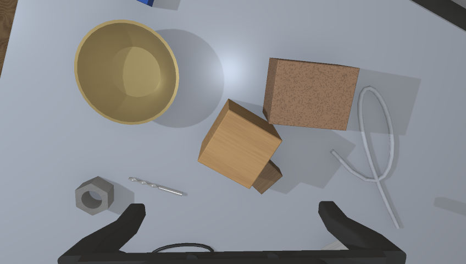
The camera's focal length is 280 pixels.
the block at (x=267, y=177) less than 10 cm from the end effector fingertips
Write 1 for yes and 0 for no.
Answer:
0
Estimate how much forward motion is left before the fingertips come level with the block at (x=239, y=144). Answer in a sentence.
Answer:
The forward distance from the fingertips along the gripper's pointing direction to the block at (x=239, y=144) is 11.5 cm.
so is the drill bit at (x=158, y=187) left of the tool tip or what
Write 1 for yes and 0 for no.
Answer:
1
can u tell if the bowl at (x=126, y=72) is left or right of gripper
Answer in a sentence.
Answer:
To line up with the bowl at (x=126, y=72), the gripper must shift left.
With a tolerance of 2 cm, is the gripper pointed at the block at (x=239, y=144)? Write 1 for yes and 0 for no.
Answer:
1
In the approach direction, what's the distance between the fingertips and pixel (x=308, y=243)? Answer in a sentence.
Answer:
Along the tool axis, pixel (x=308, y=243) sits beyond the tool tip by 17.9 cm.
